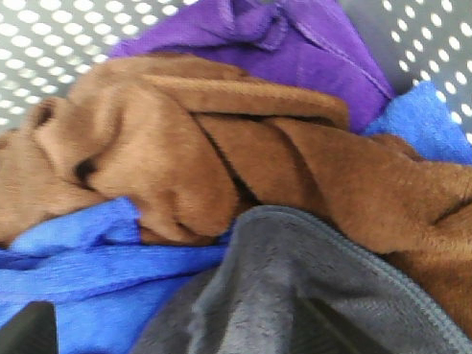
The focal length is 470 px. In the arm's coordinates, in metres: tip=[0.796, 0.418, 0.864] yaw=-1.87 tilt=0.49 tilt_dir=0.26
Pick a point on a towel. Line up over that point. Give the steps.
Towel: at (279, 278)
Where the gripper would land: (189, 319)
Error right in the picture ≈ 0.024 m
Error up in the picture ≈ 0.007 m
Picture right, in the arm's axes = (cos(yaw), sin(yaw)) = (cos(-1.87), sin(-1.87)) = (-0.295, -0.956)
Picture up, in the arm's axes = (-sin(yaw), cos(yaw)) = (0.956, -0.295)
Move = error right · picture right + error up · picture up = 0.024 · (-0.295, -0.956) + 0.007 · (0.956, -0.295) = (0.000, -0.025) m
Goal = tip + move = (0.796, 0.418) + (0.000, -0.025) = (0.796, 0.393) m
Length of the move = √(0.000² + (-0.025)²) = 0.025 m
Lined up before the move (within 0.02 m)? 0.025 ≥ 0.02, so no
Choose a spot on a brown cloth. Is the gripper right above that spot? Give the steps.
Brown cloth: at (183, 154)
Where the gripper would land: (189, 319)
Error right in the picture ≈ -0.012 m
Error up in the picture ≈ 0.056 m
Picture right, in the arm's axes = (cos(yaw), sin(yaw)) = (cos(-1.87), sin(-1.87)) = (-0.295, -0.956)
Picture up, in the arm's axes = (-sin(yaw), cos(yaw)) = (0.956, -0.295)
Move = error right · picture right + error up · picture up = -0.012 · (-0.295, -0.956) + 0.056 · (0.956, -0.295) = (0.057, -0.005) m
Goal = tip + move = (0.796, 0.418) + (0.057, -0.005) = (0.853, 0.413) m
Length of the move = √(0.057² + (-0.005)²) = 0.057 m
Lined up (within 0.02 m)? 0.057 ≥ 0.02, so no
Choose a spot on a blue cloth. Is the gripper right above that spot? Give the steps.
Blue cloth: at (59, 278)
Where the gripper would land: (189, 319)
Error right in the picture ≈ -0.062 m
Error up in the picture ≈ 0.006 m
Picture right, in the arm's axes = (cos(yaw), sin(yaw)) = (cos(-1.87), sin(-1.87)) = (-0.295, -0.956)
Picture up, in the arm's axes = (-sin(yaw), cos(yaw)) = (0.956, -0.295)
Move = error right · picture right + error up · picture up = -0.062 · (-0.295, -0.956) + 0.006 · (0.956, -0.295) = (0.024, 0.058) m
Goal = tip + move = (0.796, 0.418) + (0.024, 0.058) = (0.820, 0.476) m
Length of the move = √(0.024² + 0.058²) = 0.063 m
Lined up (within 0.02 m)? 0.063 ≥ 0.02, so no
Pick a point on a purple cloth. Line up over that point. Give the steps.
Purple cloth: at (298, 49)
Where the gripper would land: (189, 319)
Error right in the picture ≈ 0.031 m
Error up in the picture ≈ 0.114 m
Picture right, in the arm's axes = (cos(yaw), sin(yaw)) = (cos(-1.87), sin(-1.87)) = (-0.295, -0.956)
Picture up, in the arm's axes = (-sin(yaw), cos(yaw)) = (0.956, -0.295)
Move = error right · picture right + error up · picture up = 0.031 · (-0.295, -0.956) + 0.114 · (0.956, -0.295) = (0.100, -0.063) m
Goal = tip + move = (0.796, 0.418) + (0.100, -0.063) = (0.896, 0.355) m
Length of the move = √(0.100² + (-0.063)²) = 0.118 m
Lined up before the move (within 0.02 m)? 0.118 ≥ 0.02, so no
